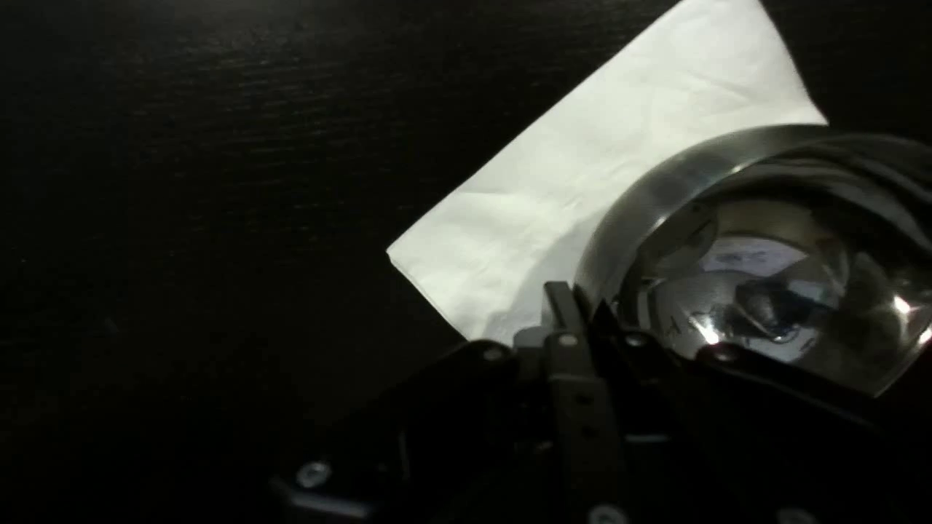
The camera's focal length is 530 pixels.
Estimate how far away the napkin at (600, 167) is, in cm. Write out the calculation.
Actual size ≈ 17.2 cm
Endpoints: (422, 293), (781, 41)
Size in the image = √((781 − 422)² + (293 − 41)²) = 439 px
Depth = focal length × actual size / size in the image = 530 × 17.2 / 439 = 20.8 cm
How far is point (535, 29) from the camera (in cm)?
20.3
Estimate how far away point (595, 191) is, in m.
0.218
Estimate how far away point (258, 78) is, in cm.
21.3
